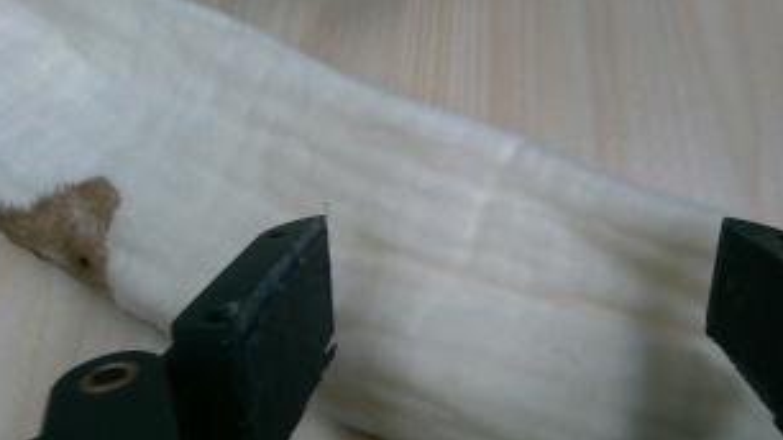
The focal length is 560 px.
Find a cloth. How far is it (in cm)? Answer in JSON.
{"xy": [147, 134], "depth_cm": 13.7}
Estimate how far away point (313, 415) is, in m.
0.112
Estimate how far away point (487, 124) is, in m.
0.146
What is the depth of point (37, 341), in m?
0.116
